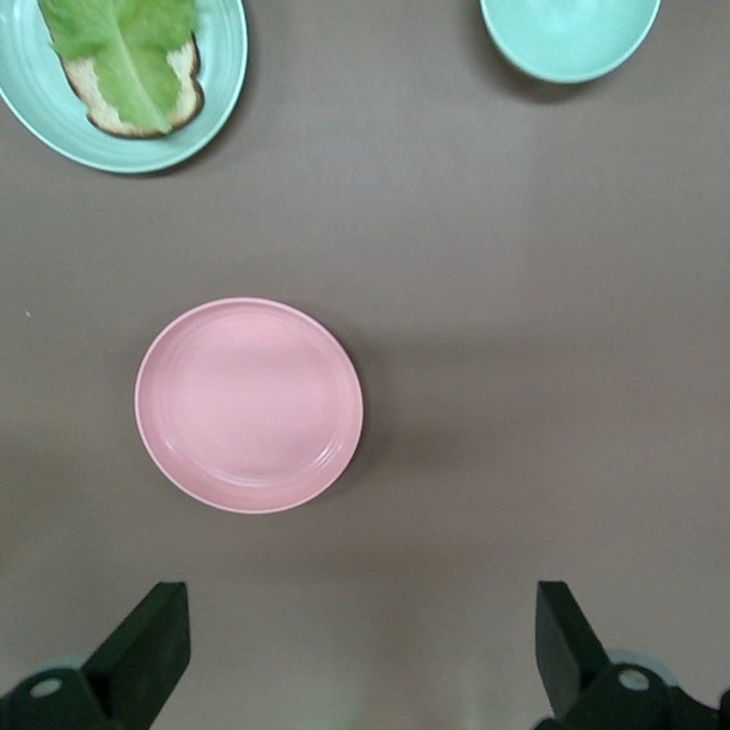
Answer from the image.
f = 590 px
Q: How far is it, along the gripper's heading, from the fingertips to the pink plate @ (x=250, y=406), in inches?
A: The pink plate @ (x=250, y=406): 15 in.
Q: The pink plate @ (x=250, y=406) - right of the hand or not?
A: No
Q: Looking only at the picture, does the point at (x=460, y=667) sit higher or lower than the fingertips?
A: In the picture, the point at (x=460, y=667) appears lower than the fingertips.
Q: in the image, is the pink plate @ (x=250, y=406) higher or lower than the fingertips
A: The pink plate @ (x=250, y=406) is higher in the image.
